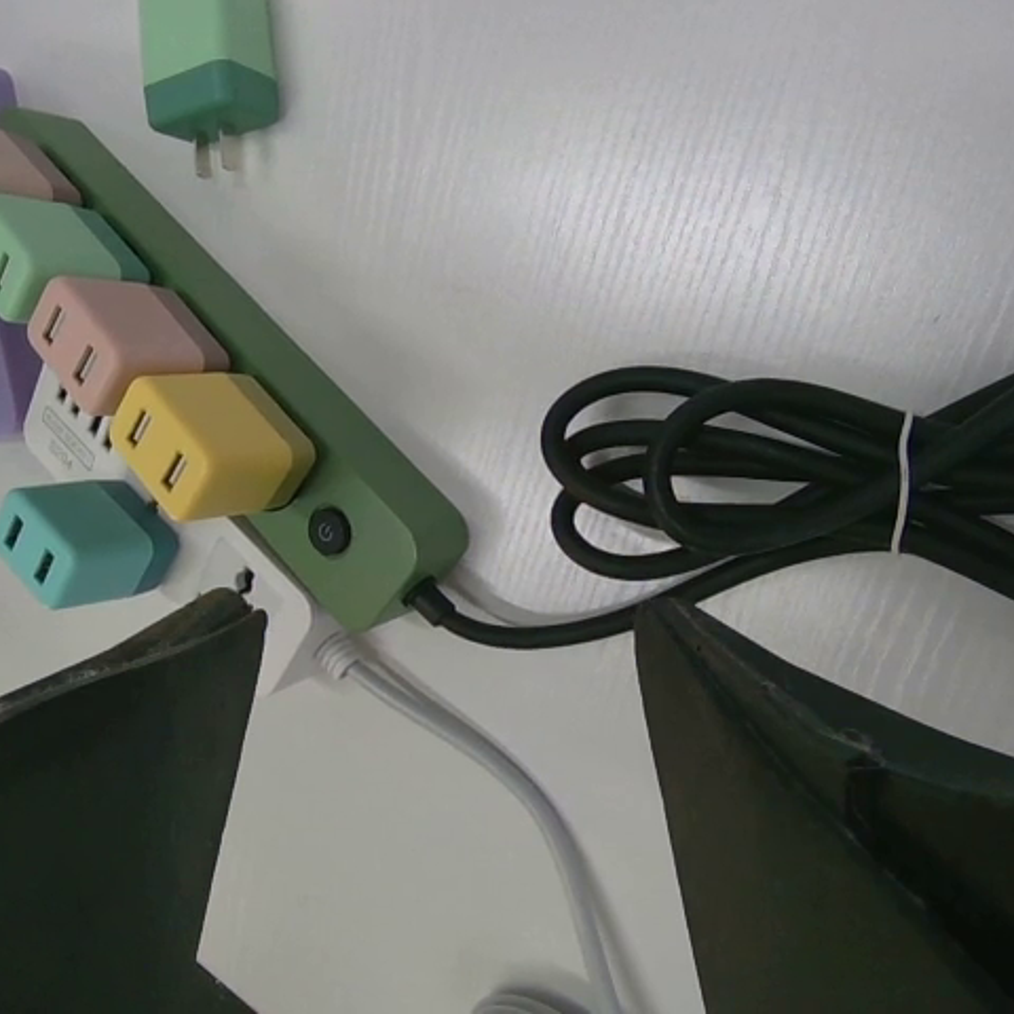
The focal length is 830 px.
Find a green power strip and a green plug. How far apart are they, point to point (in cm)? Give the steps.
Green power strip: pixel (410, 537), depth ≈ 25.1 cm
Green plug: pixel (208, 62), depth ≈ 26.4 cm
Offset across the image ≈ 16.6 cm
Depth offset = 26.4 − 25.1 = 1.3 cm
Distance = √(offset across the image² + depth offset²) = √(16.6² + 1.3²) = 16.7 cm
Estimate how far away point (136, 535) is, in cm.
28.6
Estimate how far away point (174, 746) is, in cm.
10.6
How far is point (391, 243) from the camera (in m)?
0.271
